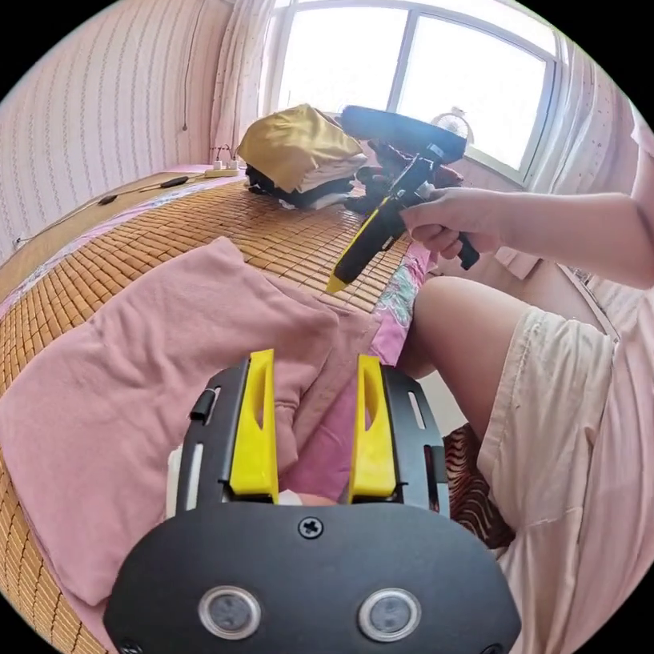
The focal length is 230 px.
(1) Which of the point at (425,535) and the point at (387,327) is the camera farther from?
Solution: The point at (387,327) is more distant.
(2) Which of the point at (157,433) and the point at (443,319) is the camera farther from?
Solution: The point at (443,319) is more distant.
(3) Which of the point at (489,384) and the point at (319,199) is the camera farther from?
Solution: The point at (319,199) is more distant.
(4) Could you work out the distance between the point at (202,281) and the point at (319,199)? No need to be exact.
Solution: Around 59 centimeters, point to point.
